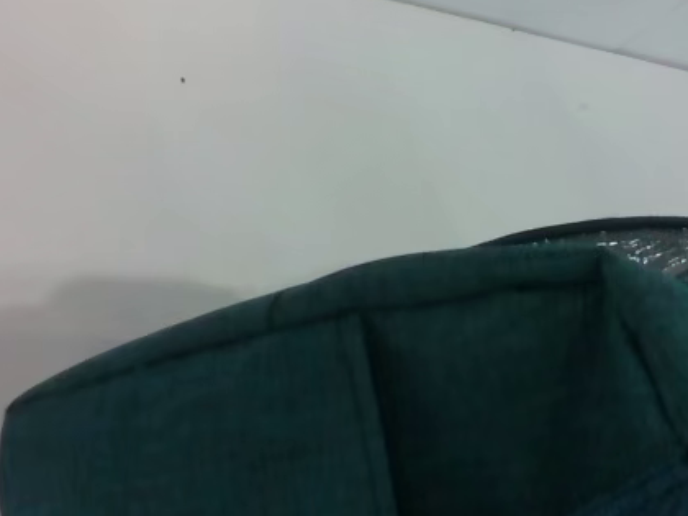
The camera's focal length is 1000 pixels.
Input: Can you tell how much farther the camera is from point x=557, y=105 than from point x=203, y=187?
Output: Around 205 millimetres.
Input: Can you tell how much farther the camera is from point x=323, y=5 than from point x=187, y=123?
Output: Around 90 millimetres.
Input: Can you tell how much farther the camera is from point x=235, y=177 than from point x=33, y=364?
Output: Around 92 millimetres.
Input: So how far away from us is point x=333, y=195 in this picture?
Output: Around 449 millimetres.
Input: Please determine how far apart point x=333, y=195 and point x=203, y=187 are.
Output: Around 69 millimetres.
